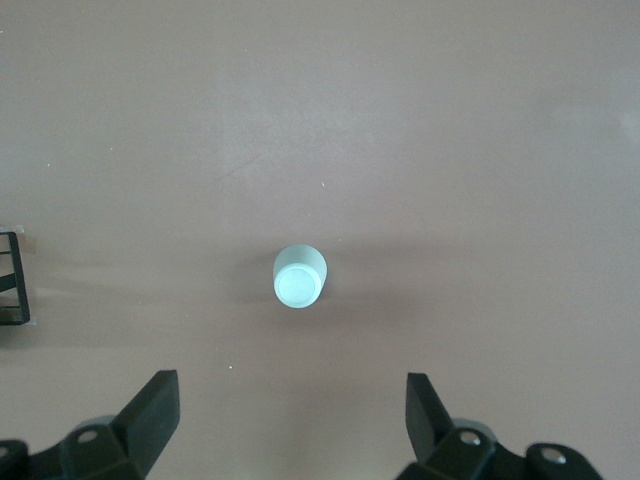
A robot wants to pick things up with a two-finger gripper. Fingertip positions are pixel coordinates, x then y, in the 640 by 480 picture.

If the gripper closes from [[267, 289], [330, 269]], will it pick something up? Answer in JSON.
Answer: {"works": true}

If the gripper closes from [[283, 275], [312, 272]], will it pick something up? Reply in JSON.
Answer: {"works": false, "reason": "too_narrow"}

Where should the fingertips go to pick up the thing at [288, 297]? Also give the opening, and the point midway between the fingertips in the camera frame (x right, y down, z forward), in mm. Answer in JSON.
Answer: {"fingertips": [[268, 271], [329, 280]], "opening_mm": 78, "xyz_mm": [-29, 44, 488]}

